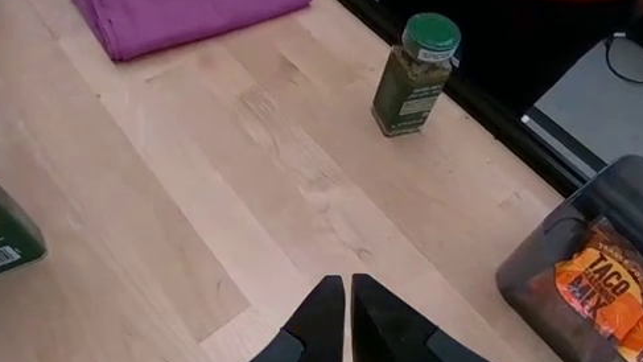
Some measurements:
Is the lid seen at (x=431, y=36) over 10 centimetres wide?
Answer:
no
Is the green-labelled jar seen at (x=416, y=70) narrow enough to fit in a gripper that opens to 2.3 centimetres?
Answer:
no
How far should the lid seen at (x=431, y=36) move left/right, up/down and forward/back, in the camera's frame, to reach where the green-labelled jar seen at (x=416, y=70) is? Report lengths in centimeters. Use signs: + is right and down and forward.
Answer:
-0.7, 2.1, 1.7
